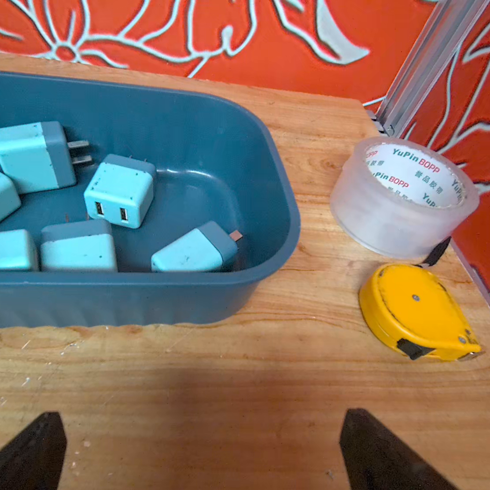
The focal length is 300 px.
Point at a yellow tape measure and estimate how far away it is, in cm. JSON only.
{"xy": [415, 316], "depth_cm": 18.7}
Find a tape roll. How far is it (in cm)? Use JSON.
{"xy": [401, 201], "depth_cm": 21.6}
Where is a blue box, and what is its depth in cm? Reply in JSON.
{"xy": [46, 302], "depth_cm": 14.5}
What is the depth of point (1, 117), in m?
0.223
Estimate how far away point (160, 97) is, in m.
0.227
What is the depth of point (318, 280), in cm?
22.0
